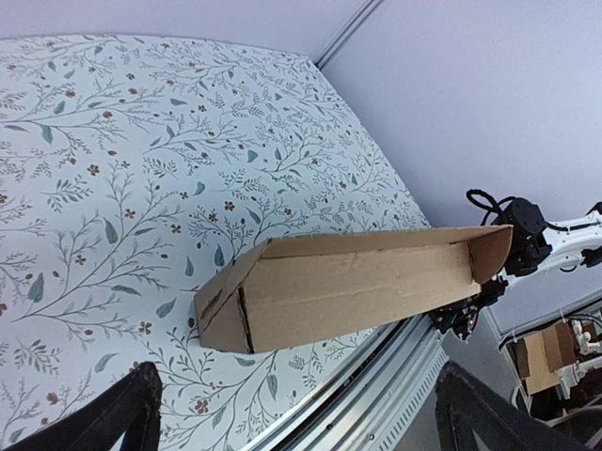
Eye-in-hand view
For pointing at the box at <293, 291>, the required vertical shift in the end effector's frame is down.
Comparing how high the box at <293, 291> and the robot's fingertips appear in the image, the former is higher.
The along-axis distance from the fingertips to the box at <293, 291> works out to 10 centimetres.
